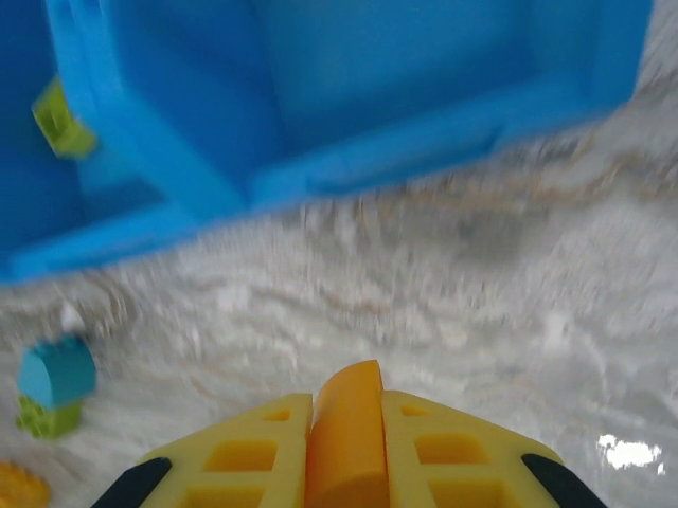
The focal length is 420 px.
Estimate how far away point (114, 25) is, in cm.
12.2
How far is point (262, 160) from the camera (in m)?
0.187
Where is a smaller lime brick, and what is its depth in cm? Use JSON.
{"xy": [69, 138], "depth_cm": 24.4}
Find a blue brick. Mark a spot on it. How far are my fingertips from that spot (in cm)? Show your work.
Where the fingertips would meet: pixel (345, 410), depth: about 9.3 cm
Blue brick: pixel (57, 373), depth: about 25.6 cm
Forward = object depth - fingertip depth = 25.6 - 9.3 = 16.3 cm
Right of the fingertips: about -17.8 cm
Down from the fingertips: about 3.9 cm
Total distance = sqrt(forward^2 + right^2 + down^2) = sqrt(16.3^2 + (-17.8)^2 + 3.9^2) = 24.4 cm
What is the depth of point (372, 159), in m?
0.154
